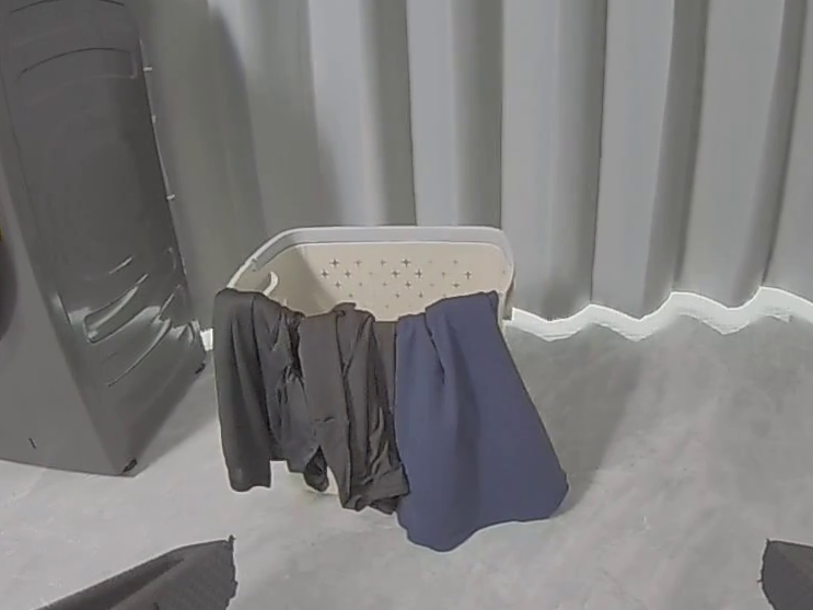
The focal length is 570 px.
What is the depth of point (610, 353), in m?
1.186
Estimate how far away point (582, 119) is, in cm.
112.6
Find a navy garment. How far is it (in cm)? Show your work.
Location: (474, 447)
Edges: (397, 440), (528, 397)
Span in pixels = √((528 - 397)² + (440 - 397)²) = 138 px
Physical span ≈ 17.1 cm
Distance = focal length × physical span / span in pixels = 570 × 17.1 / 138 = 70.6 cm
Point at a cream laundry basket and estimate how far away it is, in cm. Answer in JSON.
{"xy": [393, 272], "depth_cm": 92.4}
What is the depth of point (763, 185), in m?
1.149
